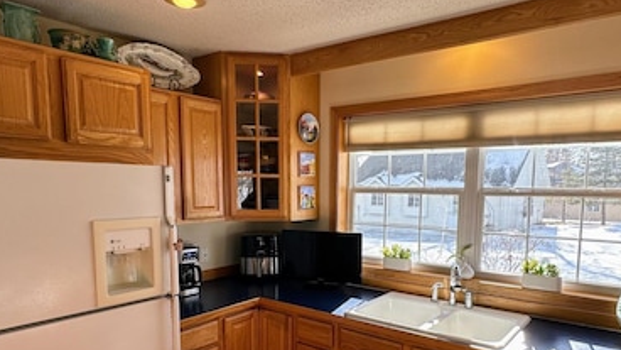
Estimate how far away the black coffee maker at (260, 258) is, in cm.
307.0
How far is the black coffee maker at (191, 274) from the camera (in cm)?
267.4
